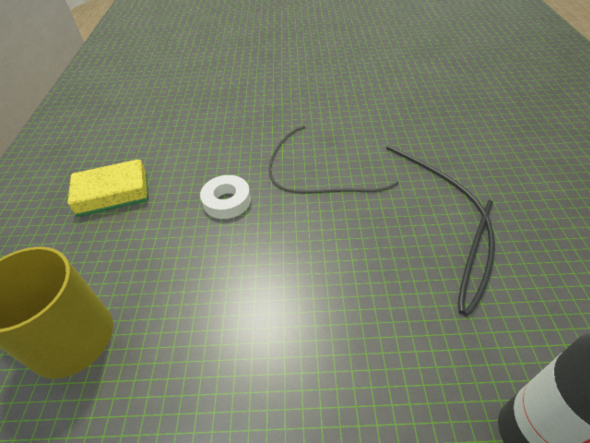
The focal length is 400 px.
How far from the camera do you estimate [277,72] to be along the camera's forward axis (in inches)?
31.52

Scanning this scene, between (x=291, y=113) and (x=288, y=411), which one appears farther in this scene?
(x=291, y=113)

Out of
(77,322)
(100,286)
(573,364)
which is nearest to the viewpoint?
(573,364)

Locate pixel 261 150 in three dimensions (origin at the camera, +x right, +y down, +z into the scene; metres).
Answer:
(-0.054, -0.113, 0.636)

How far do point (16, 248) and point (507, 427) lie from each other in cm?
59.7

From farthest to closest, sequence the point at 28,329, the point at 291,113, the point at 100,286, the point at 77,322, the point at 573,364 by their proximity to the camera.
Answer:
the point at 291,113 → the point at 100,286 → the point at 77,322 → the point at 28,329 → the point at 573,364

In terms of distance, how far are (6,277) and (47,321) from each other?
8.7 cm

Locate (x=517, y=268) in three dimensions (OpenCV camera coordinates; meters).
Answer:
(0.263, 0.055, 0.469)

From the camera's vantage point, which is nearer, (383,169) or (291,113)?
(383,169)

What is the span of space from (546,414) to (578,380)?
5.3 centimetres

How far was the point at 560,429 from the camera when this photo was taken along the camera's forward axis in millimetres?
277

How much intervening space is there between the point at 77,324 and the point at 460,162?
53.8cm

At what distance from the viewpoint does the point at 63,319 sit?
0.36 metres

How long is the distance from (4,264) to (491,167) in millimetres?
619

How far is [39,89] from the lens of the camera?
117.4 cm

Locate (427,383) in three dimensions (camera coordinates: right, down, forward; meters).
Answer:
(0.129, 0.158, 0.386)

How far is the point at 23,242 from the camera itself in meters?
0.53

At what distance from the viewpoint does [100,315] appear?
414 millimetres

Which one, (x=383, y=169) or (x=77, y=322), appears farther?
(x=383, y=169)

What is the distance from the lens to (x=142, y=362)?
16.27 inches

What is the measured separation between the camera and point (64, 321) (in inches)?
14.28

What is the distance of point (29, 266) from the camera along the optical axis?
40.0 cm

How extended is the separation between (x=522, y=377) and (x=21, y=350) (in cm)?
46.8
